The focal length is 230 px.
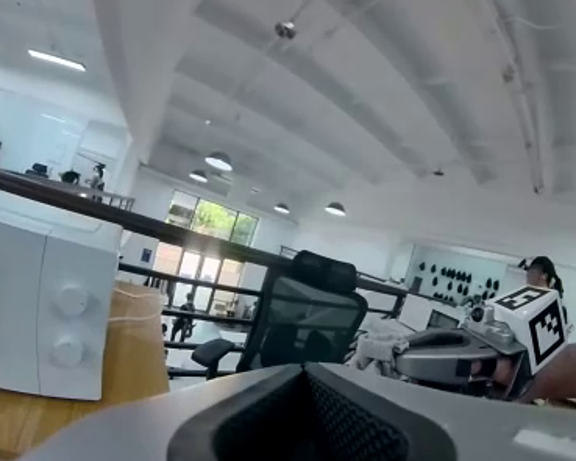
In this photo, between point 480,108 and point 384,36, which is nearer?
point 384,36

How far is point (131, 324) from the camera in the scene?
1.872 ft

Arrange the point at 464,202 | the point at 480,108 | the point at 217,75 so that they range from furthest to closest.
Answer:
the point at 464,202 > the point at 217,75 > the point at 480,108

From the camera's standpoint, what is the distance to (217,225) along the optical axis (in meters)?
6.184

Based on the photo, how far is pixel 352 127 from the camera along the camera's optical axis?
13.846 feet

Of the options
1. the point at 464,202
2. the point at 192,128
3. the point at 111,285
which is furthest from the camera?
the point at 192,128

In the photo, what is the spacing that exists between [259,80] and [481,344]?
4422 mm

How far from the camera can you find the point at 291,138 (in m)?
5.042

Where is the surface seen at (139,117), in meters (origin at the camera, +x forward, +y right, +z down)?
(3.435, -2.483, -1.886)

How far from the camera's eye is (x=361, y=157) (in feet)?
16.736

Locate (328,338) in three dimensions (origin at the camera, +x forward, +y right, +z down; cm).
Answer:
(105.6, 19.2, 52.1)

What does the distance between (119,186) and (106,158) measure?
680 mm

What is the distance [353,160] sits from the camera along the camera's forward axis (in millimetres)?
5327

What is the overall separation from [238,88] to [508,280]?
7.283 m

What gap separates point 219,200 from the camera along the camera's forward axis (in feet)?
20.324

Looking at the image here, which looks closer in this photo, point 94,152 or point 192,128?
point 94,152

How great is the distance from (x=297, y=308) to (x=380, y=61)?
3.209 m

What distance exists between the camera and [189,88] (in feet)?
13.463

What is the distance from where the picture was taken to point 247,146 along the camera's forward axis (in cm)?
580.8

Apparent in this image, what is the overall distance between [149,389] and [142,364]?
8.5 centimetres

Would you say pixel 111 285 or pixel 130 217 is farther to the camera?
pixel 130 217

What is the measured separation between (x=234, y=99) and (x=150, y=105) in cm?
155.2

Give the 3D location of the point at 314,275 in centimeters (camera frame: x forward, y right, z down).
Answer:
(121.3, 13.8, 23.9)
